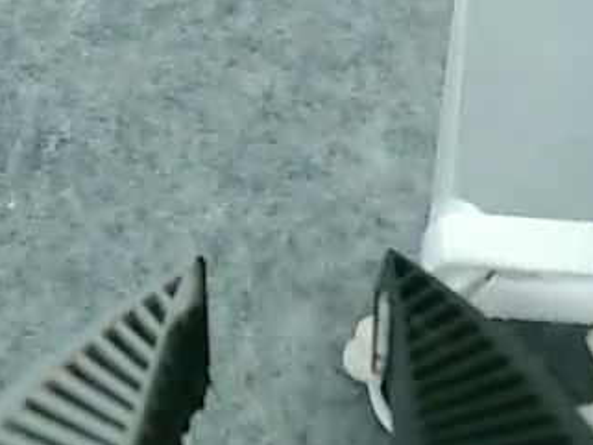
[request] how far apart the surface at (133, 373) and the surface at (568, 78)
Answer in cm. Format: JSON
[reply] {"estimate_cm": 13.3}
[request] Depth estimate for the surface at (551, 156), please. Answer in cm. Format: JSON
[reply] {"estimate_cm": 18.6}
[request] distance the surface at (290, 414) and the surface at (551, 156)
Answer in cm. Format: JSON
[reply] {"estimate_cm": 8.1}
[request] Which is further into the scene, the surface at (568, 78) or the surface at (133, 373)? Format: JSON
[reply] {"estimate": "surface at (568, 78)"}
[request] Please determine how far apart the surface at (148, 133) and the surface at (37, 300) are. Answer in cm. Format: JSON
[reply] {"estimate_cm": 4.8}
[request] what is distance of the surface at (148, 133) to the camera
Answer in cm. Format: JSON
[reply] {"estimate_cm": 21.0}
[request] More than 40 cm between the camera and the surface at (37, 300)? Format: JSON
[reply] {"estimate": false}
